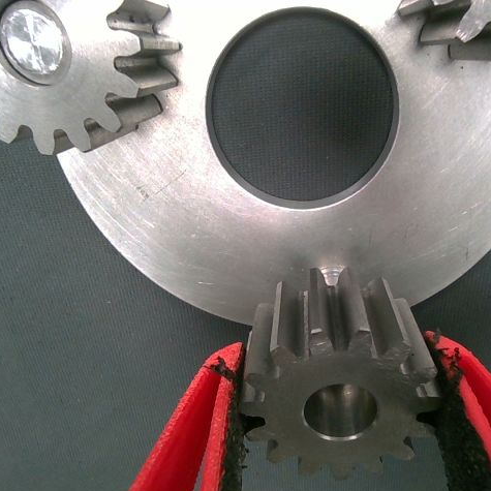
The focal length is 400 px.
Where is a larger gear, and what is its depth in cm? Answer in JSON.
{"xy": [340, 369], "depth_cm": 7.5}
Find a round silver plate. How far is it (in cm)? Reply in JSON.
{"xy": [460, 167], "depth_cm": 10.9}
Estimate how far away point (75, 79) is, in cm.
7.6
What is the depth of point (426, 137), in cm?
10.5
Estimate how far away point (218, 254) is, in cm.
12.1
